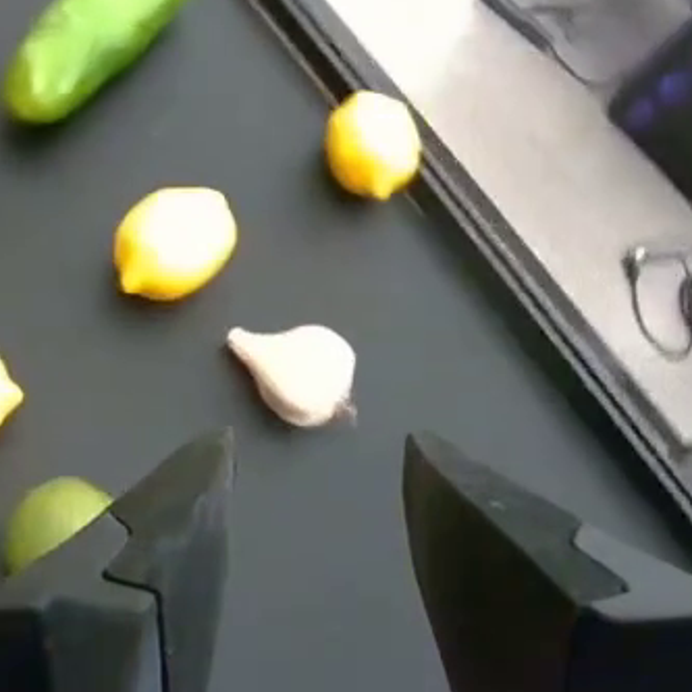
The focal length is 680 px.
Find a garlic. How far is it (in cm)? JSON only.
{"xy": [296, 358], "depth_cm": 32.2}
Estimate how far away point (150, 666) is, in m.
0.058
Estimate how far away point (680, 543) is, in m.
0.399
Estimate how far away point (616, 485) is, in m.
0.403
